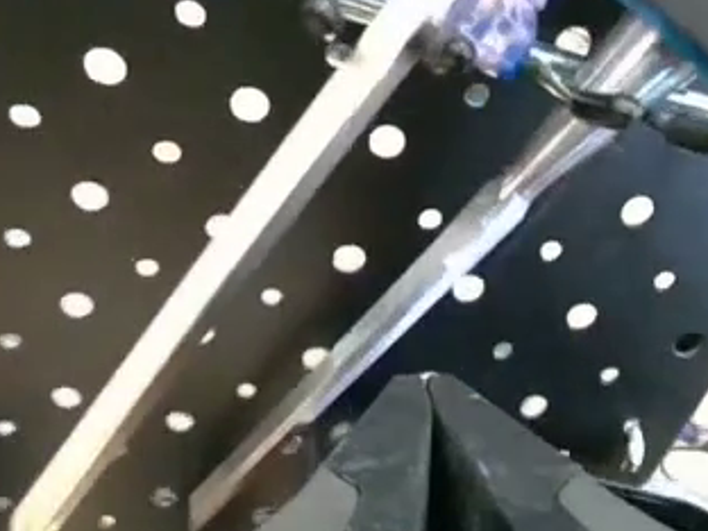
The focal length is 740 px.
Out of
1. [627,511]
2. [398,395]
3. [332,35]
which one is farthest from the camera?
[332,35]

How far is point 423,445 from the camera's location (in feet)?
0.261

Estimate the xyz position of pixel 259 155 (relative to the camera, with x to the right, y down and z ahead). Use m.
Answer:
(-0.017, -0.020, 0.134)

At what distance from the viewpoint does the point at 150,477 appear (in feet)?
0.571

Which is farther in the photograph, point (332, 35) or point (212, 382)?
point (212, 382)

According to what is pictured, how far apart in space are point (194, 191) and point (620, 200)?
80 millimetres

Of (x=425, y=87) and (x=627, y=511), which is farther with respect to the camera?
(x=425, y=87)

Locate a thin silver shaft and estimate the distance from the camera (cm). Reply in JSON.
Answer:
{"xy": [352, 355], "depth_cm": 14.2}

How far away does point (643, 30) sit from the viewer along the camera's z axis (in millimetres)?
97

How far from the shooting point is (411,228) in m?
0.141

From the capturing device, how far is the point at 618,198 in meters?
0.138

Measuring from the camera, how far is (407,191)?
0.138m

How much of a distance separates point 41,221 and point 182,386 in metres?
0.046

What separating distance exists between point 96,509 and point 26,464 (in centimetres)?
2.1

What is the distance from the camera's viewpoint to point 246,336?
0.504ft

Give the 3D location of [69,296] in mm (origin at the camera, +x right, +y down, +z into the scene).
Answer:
(-58, 6, 148)

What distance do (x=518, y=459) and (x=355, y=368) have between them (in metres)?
0.068

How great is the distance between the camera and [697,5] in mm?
87
